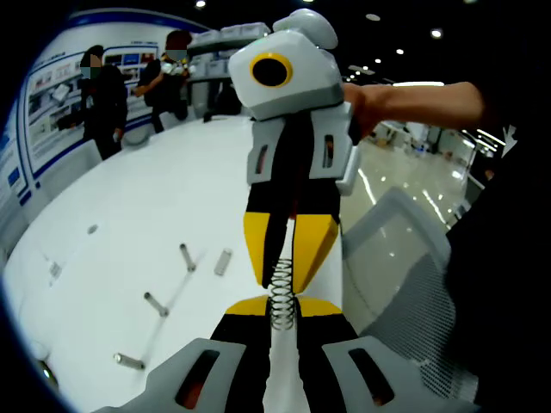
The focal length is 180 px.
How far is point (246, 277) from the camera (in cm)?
27.6
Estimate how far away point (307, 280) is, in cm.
9.7
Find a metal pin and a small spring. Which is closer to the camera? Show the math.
Metal pin: pixel (164, 311), depth ≈ 19.2 cm
Small spring: pixel (281, 297), depth ≈ 10.1 cm
Compare the depths: 10.1 < 19.2
Answer: small spring
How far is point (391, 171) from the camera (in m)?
3.05
